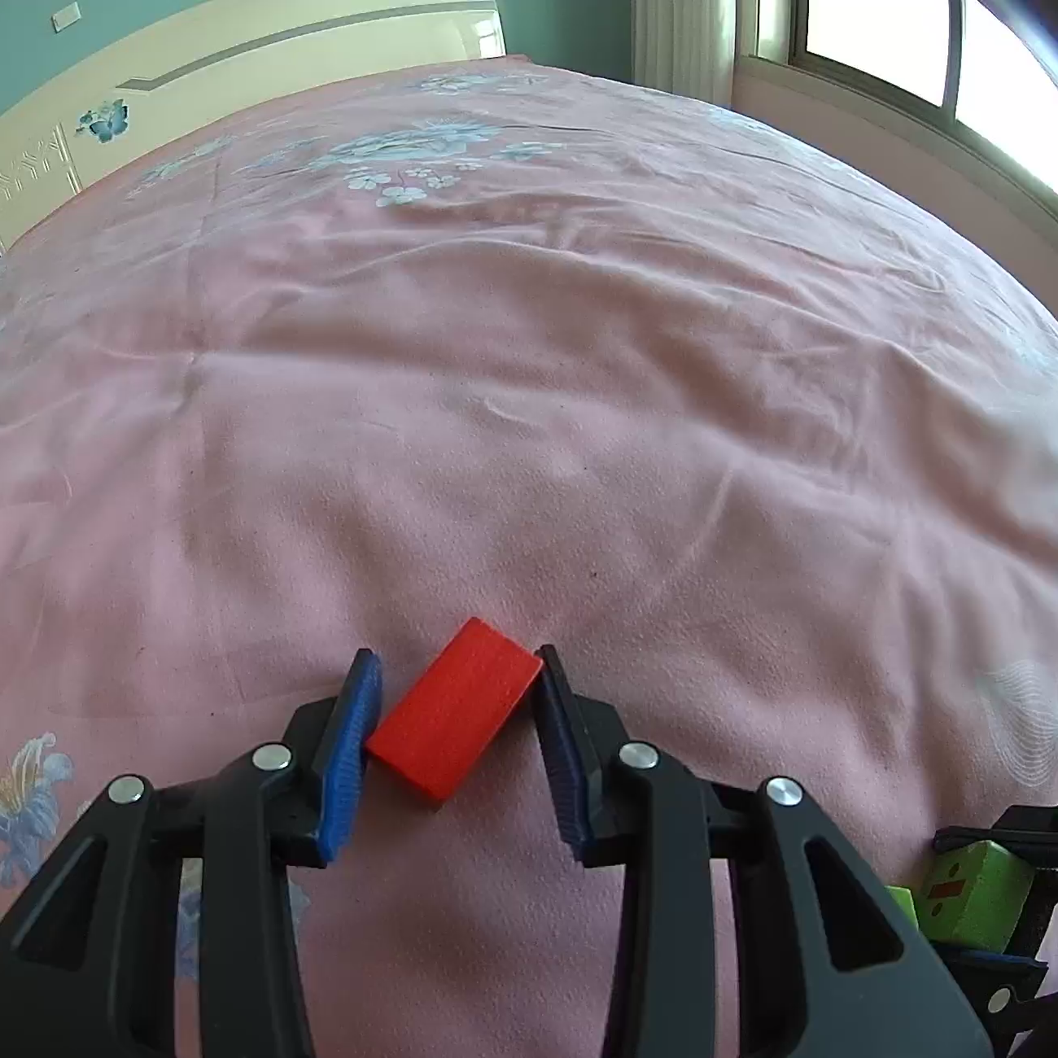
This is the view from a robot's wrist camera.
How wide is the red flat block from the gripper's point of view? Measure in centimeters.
2
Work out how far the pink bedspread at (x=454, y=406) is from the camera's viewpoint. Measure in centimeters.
17
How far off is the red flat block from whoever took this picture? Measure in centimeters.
10
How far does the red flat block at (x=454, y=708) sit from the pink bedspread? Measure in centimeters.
11
